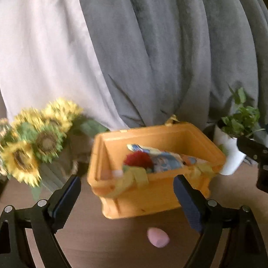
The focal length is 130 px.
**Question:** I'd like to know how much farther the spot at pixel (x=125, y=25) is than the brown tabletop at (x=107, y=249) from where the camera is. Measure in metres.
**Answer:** 0.039 m

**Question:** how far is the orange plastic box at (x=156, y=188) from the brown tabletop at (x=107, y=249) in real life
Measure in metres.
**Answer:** 0.181 m

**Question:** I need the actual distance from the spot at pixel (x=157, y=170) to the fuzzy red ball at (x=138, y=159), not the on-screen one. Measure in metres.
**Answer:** 0.053 m

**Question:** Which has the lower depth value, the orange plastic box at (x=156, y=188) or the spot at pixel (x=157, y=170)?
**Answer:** The orange plastic box at (x=156, y=188)

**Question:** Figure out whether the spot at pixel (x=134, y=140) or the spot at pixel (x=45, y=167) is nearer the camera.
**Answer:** The spot at pixel (x=45, y=167)

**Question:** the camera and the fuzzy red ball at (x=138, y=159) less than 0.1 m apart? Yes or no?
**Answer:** No

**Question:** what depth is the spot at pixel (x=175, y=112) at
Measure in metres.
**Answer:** 0.429 m

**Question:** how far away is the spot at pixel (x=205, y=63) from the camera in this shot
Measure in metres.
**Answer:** 0.286 m

